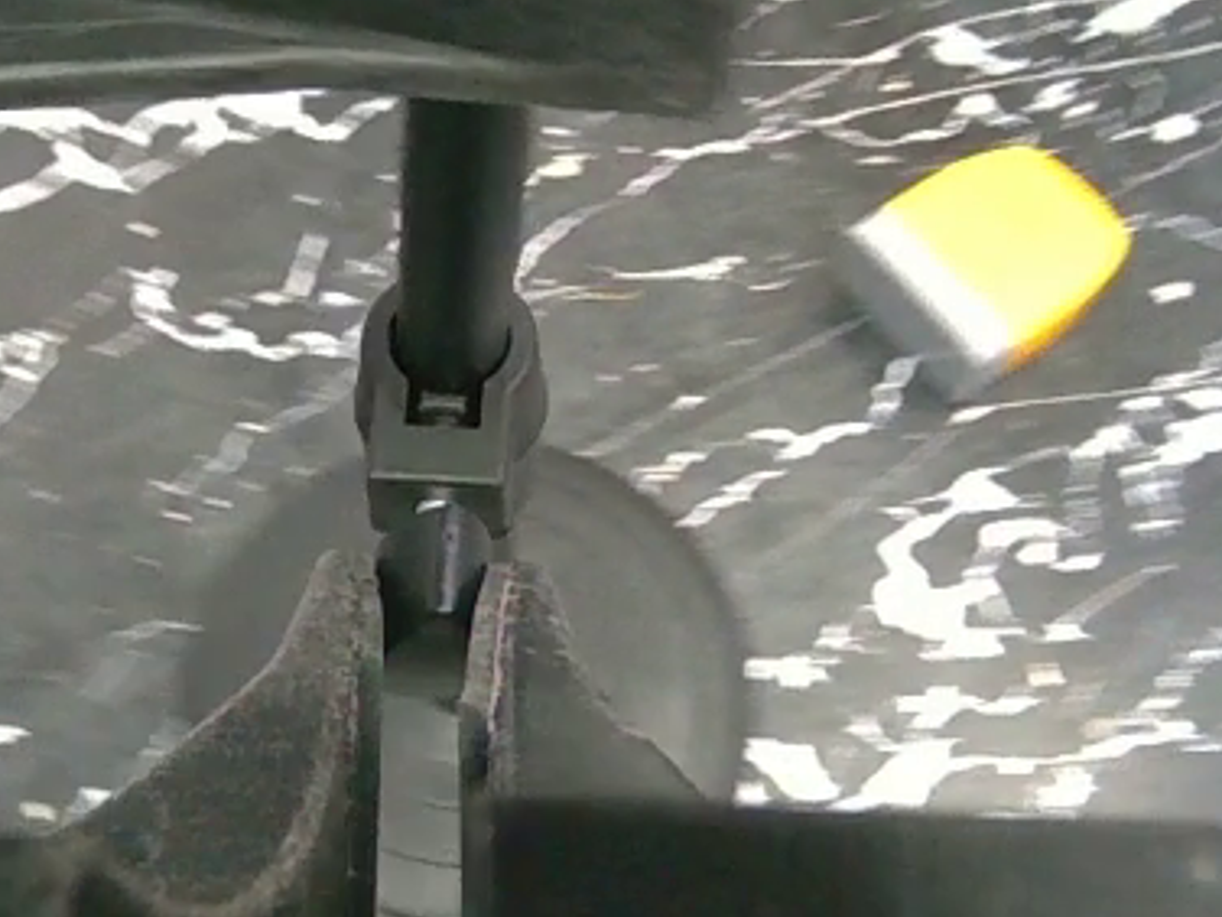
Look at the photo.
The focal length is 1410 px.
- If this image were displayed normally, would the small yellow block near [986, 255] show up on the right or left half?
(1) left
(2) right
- 2
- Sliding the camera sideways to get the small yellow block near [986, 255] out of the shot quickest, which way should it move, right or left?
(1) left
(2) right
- 1
